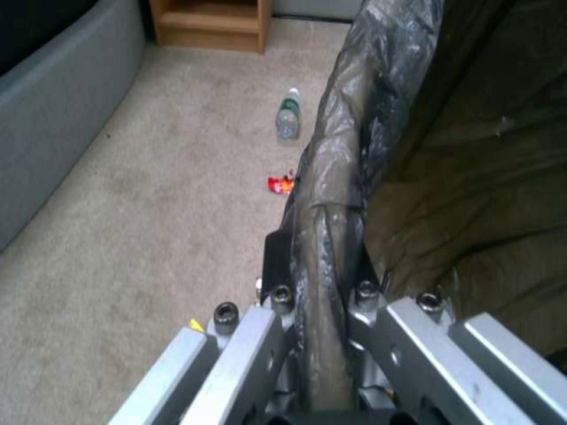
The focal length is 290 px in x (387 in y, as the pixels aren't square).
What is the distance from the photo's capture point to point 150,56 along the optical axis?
35.77 inches

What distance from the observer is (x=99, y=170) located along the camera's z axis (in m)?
0.62

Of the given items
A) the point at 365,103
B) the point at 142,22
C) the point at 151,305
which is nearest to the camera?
the point at 365,103

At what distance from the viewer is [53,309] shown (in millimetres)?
438

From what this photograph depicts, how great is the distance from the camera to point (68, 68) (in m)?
0.60

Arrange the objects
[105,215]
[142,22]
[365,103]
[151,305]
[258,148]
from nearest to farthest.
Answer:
[365,103]
[151,305]
[105,215]
[258,148]
[142,22]

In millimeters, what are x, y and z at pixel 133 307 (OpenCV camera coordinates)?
(-227, 106, 447)

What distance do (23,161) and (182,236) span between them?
0.30 meters

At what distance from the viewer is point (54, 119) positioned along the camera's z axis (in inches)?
22.59

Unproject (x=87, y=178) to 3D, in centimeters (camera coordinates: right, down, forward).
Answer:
(-40.1, -6.0, 60.0)

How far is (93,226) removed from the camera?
53.0cm

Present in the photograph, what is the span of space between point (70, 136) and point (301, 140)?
0.51m

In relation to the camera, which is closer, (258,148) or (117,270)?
(117,270)

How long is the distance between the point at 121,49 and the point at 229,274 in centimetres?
59.3

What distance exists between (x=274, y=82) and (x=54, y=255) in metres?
0.63

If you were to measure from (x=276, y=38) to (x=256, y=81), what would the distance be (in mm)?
260

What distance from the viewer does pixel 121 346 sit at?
0.41 m

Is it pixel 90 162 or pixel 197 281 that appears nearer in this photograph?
pixel 197 281

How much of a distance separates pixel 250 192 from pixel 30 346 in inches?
15.37

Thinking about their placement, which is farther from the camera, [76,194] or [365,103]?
[76,194]

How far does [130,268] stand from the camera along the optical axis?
0.49 metres

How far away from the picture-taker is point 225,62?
0.92m

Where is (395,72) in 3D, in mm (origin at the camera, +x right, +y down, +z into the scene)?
(56, -53, 141)
